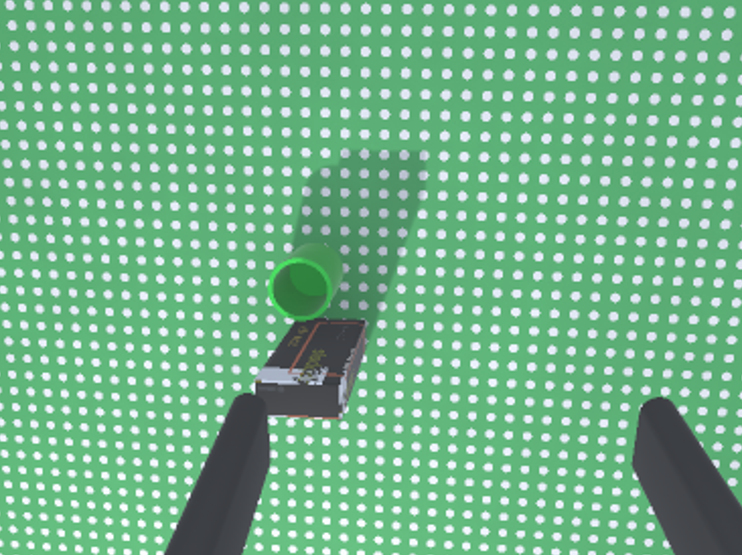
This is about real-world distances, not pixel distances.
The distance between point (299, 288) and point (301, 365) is 2.5 inches.
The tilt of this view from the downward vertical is 17°.
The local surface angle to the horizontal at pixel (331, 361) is 90°.
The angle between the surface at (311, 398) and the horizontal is 0°.
